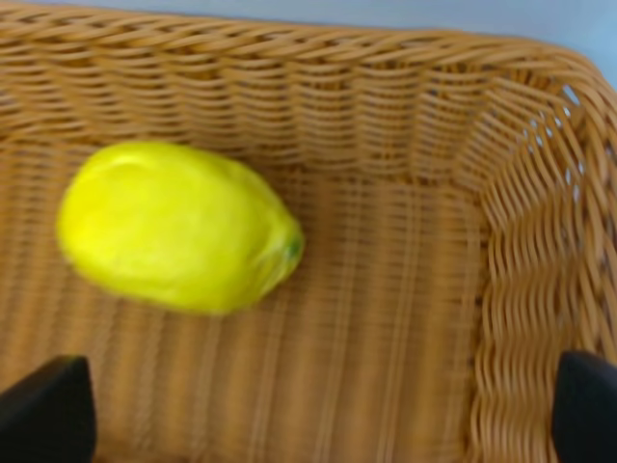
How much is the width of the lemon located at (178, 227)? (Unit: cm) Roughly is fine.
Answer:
5 centimetres
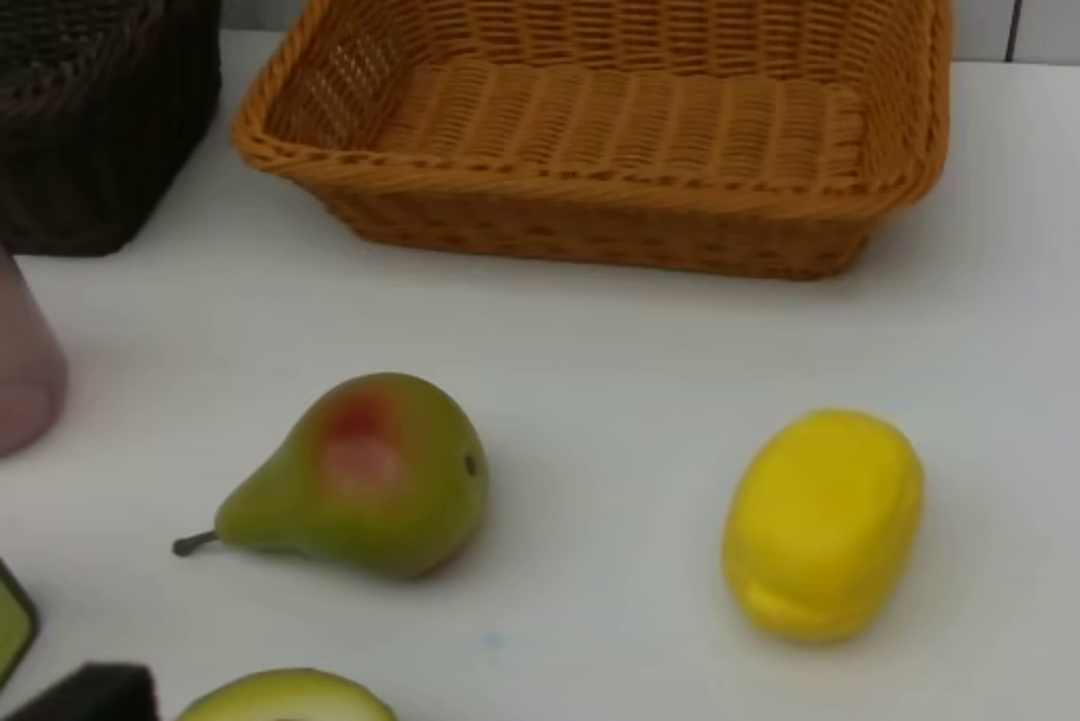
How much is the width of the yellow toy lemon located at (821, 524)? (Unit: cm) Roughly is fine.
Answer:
6 centimetres
